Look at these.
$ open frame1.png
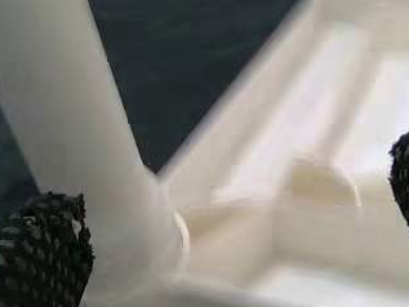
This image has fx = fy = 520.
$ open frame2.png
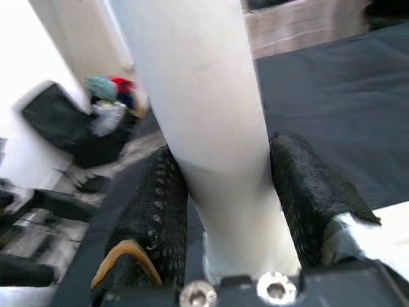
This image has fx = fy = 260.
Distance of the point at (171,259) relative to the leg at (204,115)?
The actual distance between the leg at (204,115) and the point at (171,259) is close to 3.8 centimeters.
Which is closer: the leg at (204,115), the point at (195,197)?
Between the leg at (204,115) and the point at (195,197), the one more in the foreground is the leg at (204,115).
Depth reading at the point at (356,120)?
Seen from the camera, the point at (356,120) lies at a depth of 33.2 centimeters.
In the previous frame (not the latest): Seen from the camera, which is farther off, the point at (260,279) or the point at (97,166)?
Checking the point at (260,279) against the point at (97,166), the farther from the camera turns out to be the point at (260,279).
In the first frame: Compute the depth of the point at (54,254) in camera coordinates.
The depth of the point at (54,254) is 8.5 centimeters.
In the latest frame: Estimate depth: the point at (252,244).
As far as I can tell, the point at (252,244) is 9.8 centimeters from the camera.
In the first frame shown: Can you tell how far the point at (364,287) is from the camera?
The point at (364,287) has a depth from the camera of 21.7 centimeters.
